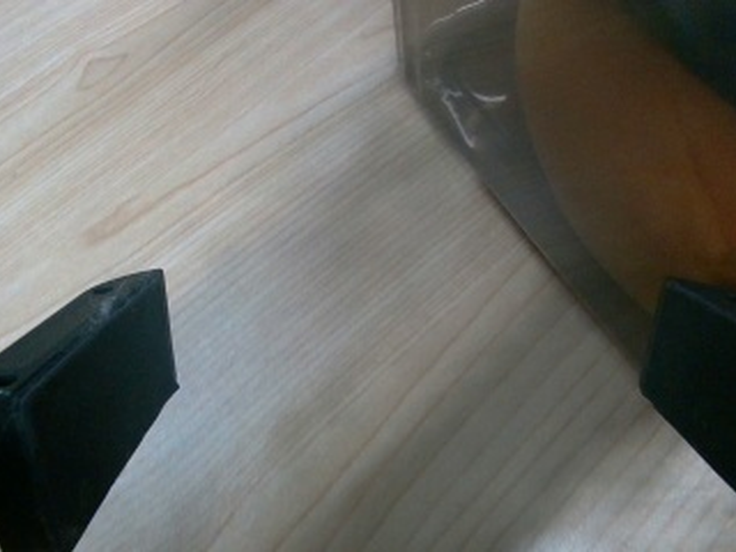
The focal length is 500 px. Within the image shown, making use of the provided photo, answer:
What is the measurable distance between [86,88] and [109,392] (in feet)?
0.491

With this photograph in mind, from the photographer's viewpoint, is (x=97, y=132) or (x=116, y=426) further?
(x=97, y=132)

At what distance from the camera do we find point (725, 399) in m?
0.074

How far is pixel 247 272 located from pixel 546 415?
9.3 cm

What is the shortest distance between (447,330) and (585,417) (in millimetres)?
42

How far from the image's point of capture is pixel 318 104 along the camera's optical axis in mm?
171

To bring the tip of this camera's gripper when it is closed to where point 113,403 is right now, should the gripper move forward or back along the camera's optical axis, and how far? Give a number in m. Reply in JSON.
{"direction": "back", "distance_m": 0.041}

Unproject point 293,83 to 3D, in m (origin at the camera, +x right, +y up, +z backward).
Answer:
(-0.026, 0.067, -0.175)

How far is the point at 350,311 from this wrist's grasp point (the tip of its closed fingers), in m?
0.033

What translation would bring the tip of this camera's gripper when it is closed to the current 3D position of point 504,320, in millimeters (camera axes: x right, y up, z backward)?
(31, -5, -28)

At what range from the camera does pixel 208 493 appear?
0.127 m

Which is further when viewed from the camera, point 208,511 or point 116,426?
point 208,511

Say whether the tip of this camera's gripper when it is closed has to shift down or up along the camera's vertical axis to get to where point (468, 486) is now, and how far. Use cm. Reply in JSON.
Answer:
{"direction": "down", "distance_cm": 4.6}

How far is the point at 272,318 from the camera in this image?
14.4 centimetres

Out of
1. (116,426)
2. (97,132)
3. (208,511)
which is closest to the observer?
(116,426)

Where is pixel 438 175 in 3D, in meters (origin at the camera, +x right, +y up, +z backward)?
(0.022, 0.032, -0.160)

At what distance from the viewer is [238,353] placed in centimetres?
14.1

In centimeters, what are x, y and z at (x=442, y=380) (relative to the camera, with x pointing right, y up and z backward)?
(2.0, -2.9, -13.6)

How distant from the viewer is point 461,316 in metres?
0.143

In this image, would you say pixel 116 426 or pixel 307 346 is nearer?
pixel 116 426

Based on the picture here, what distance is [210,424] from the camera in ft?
0.439

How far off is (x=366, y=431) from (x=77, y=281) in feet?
0.322

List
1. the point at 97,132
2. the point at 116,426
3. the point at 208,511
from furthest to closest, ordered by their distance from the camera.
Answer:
the point at 97,132 > the point at 208,511 > the point at 116,426

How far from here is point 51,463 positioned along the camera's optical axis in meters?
0.060

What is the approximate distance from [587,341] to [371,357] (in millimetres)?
60

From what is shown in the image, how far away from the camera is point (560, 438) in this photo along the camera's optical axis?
130 millimetres
